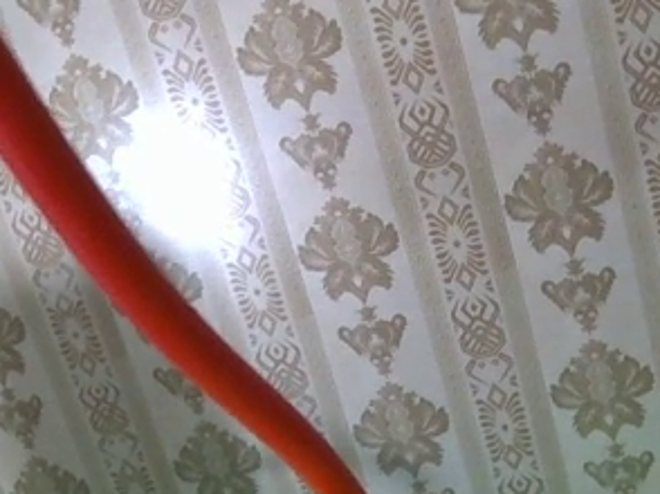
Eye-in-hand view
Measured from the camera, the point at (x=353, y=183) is 22.6 inches away.
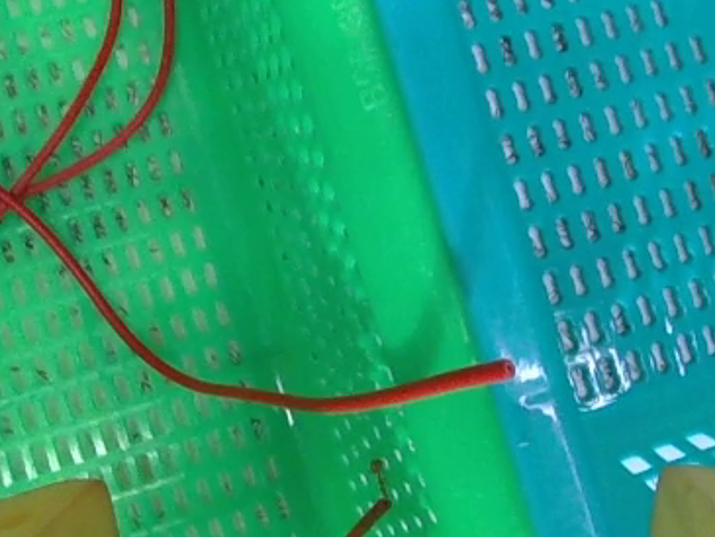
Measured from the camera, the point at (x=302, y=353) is 8.5 inches away.
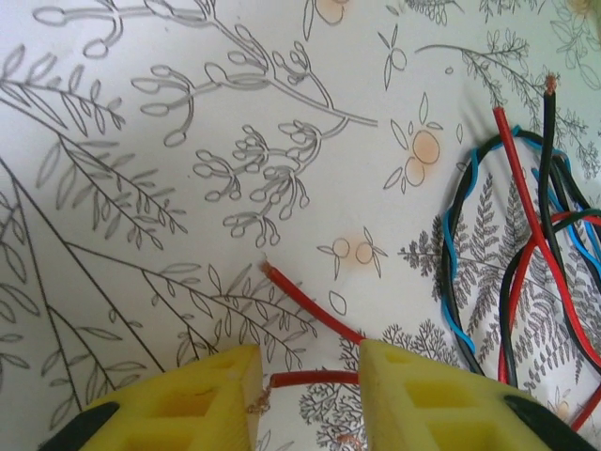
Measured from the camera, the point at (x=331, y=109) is 4.2 inches away.
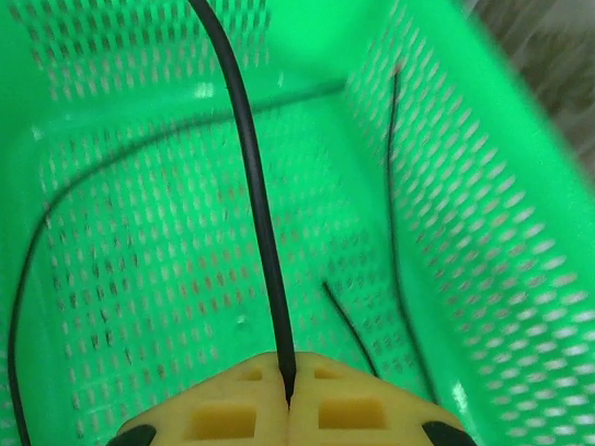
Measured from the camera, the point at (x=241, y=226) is 9.5 inches away.
